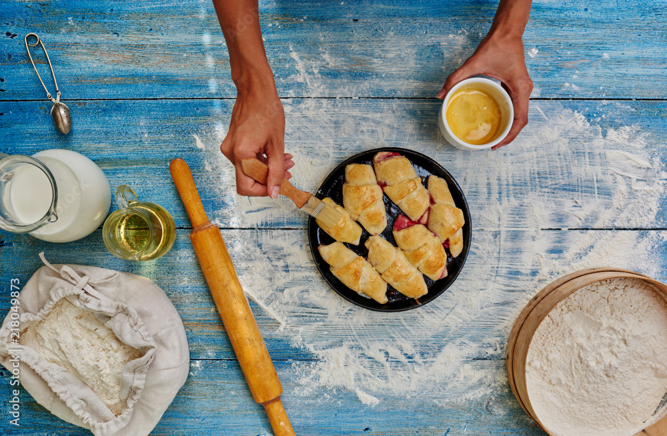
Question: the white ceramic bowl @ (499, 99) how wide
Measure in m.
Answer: 0.091 metres

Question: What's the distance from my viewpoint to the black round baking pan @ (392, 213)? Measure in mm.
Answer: 583 millimetres

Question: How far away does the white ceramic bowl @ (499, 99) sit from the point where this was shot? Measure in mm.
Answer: 549 millimetres

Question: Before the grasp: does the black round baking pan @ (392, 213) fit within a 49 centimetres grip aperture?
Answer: yes

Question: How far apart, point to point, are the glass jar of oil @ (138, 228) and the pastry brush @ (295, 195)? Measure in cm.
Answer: 24.0 centimetres

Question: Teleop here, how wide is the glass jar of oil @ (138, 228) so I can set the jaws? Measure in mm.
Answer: 87 millimetres

